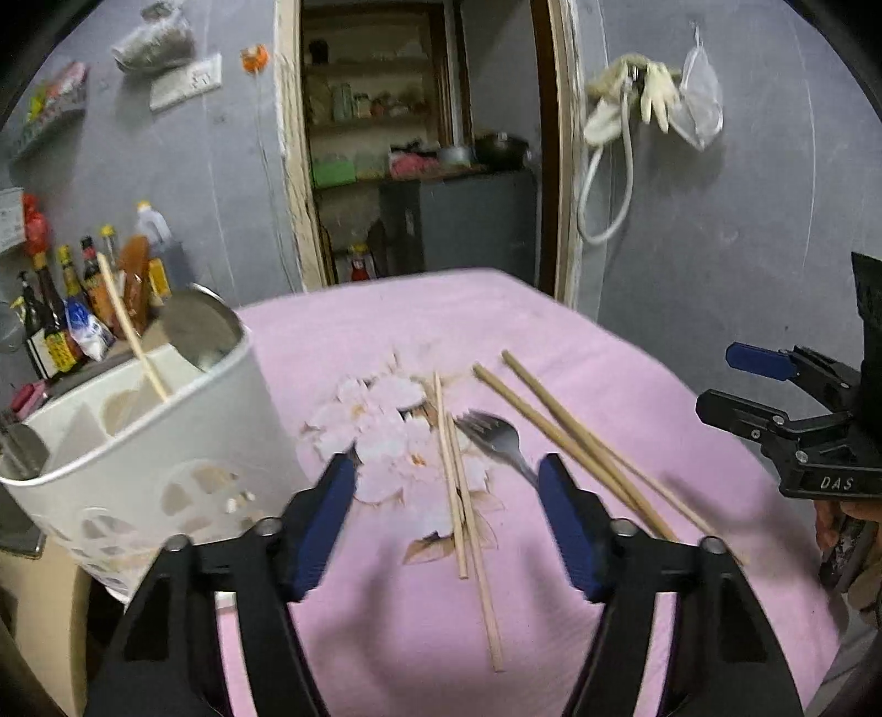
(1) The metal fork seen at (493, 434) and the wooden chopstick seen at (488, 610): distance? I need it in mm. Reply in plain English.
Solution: ~119 mm
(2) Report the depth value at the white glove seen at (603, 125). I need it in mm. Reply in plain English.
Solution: Its depth is about 591 mm.
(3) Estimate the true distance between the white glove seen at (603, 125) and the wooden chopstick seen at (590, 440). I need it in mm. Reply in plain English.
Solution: Best guess: 803 mm.
